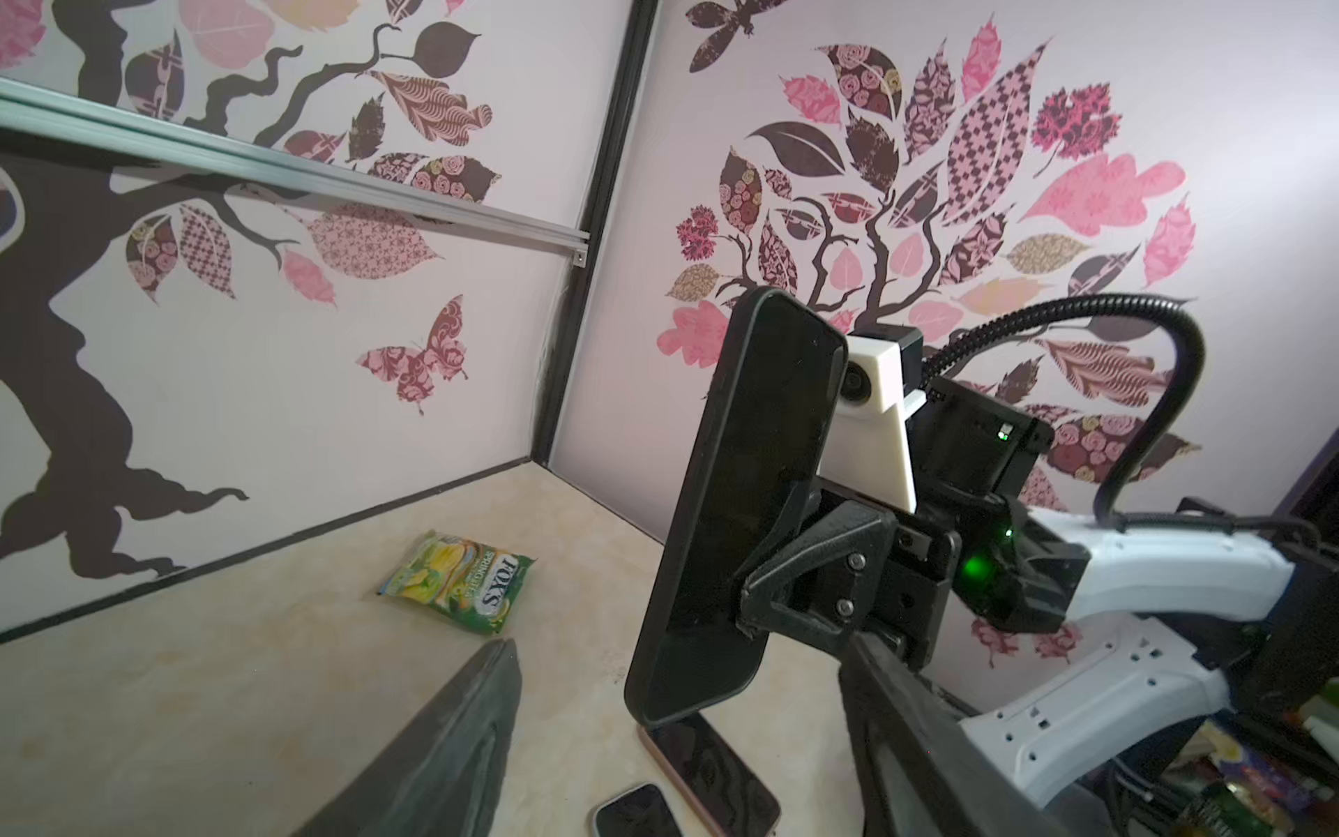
Which direction, right or left, would a robot push the green-yellow snack packet to get it to the case located at (x=747, y=508)?
Right
For grasp planning: is the width of the green-yellow snack packet less than 20 centimetres?
Yep
To get the green-yellow snack packet over to the case located at (x=747, y=508), would it have to move closer to the camera or farther from the camera?
Closer
